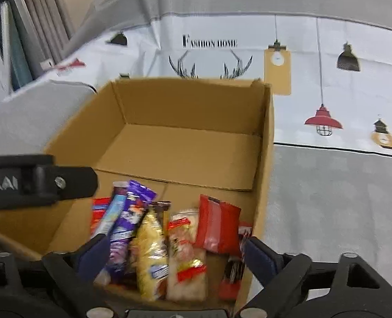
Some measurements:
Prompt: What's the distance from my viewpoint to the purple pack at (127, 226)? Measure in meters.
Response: 0.283 m

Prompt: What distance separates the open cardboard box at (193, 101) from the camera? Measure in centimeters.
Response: 43.6 cm

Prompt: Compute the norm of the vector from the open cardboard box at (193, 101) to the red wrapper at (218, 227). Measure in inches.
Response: 9.2 in

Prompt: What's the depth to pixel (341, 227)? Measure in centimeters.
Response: 32.1 cm

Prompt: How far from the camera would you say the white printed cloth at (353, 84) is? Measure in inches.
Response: 18.7 in

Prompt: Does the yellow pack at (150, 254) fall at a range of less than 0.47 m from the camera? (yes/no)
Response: Yes

